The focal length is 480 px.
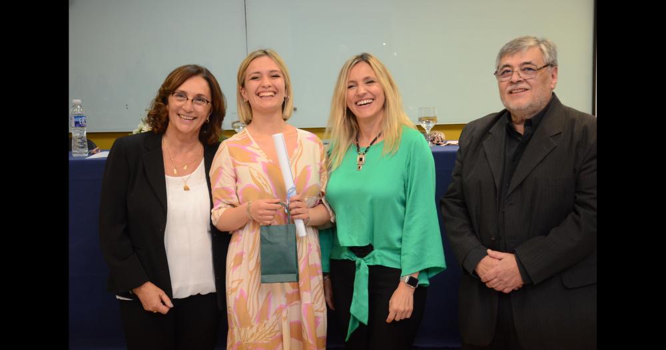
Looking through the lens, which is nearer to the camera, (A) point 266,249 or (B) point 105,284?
(A) point 266,249

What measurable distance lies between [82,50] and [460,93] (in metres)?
4.27

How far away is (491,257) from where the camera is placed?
1.76m

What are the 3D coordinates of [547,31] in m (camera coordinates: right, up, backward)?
(2.29, 1.53, -5.14)

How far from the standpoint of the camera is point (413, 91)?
531 centimetres

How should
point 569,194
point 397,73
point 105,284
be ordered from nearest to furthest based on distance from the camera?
point 569,194
point 105,284
point 397,73

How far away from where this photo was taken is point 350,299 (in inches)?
76.0

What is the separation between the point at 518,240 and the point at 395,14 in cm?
397

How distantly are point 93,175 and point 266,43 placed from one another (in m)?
3.18

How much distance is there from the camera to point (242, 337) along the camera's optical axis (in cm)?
191

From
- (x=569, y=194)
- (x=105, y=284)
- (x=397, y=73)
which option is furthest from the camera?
(x=397, y=73)

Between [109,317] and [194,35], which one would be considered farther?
[194,35]

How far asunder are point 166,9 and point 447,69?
3166mm

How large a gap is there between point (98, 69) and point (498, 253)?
17.0 ft

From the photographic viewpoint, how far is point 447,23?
17.0 ft

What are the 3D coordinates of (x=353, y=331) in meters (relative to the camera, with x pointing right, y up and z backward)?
(0.08, -0.61, -1.90)

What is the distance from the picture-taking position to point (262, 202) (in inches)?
72.3

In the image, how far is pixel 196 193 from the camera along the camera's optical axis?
200cm

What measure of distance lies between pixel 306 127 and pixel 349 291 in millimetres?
3696

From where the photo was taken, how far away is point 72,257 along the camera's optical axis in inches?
101

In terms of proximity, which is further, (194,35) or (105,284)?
(194,35)

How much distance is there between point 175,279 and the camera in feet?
6.43

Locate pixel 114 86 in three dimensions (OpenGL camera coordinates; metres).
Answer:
(-2.48, 1.01, -5.48)
